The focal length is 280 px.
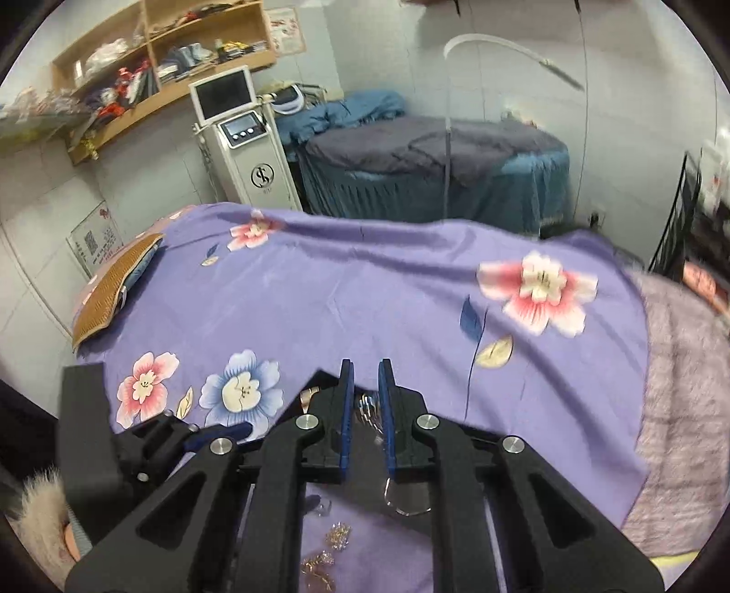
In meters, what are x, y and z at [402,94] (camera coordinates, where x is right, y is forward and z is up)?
(0.274, 1.610, 1.429)

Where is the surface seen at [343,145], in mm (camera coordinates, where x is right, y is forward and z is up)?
(-101, 1250, 743)

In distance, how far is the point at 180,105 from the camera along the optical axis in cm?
121.5

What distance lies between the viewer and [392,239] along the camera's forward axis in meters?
0.464

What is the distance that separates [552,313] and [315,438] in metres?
0.319

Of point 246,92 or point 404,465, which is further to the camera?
point 246,92

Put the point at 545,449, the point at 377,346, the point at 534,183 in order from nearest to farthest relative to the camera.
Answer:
the point at 545,449 < the point at 377,346 < the point at 534,183

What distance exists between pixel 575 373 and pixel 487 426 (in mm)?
107

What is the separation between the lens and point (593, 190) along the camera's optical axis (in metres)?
0.852

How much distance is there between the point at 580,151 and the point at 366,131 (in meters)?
1.106

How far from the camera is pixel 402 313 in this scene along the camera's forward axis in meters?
0.364

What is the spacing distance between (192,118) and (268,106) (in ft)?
2.100

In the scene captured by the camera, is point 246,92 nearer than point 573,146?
No

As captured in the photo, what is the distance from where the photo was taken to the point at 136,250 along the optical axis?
0.602 metres

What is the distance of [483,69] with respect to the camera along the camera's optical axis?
0.983m

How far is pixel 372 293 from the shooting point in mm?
408

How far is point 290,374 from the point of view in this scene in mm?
337
